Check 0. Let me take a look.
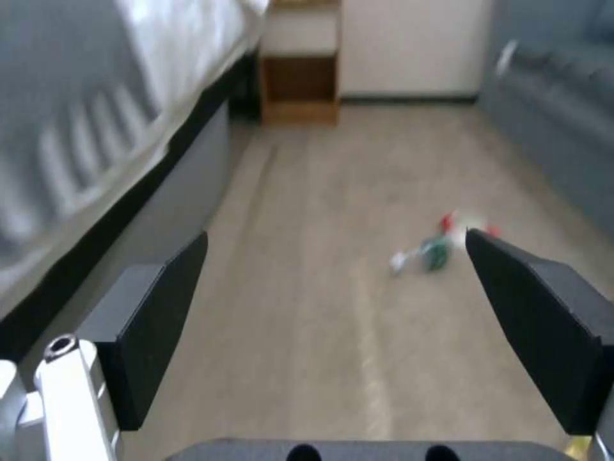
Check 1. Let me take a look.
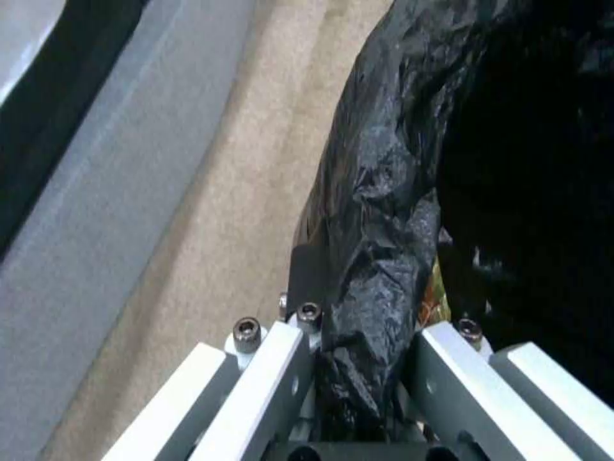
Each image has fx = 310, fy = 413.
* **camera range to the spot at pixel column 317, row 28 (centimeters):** 63
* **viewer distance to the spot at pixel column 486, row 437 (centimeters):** 7
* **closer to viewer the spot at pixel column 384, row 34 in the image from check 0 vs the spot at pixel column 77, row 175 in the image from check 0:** spot at pixel column 77, row 175 in the image from check 0
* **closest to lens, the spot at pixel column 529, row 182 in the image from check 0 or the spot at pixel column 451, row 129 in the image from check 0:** spot at pixel column 529, row 182 in the image from check 0
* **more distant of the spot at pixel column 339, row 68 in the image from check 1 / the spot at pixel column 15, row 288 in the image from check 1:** spot at pixel column 339, row 68 in the image from check 1
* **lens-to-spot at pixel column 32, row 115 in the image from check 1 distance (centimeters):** 26
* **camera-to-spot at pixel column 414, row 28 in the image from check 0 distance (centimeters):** 173
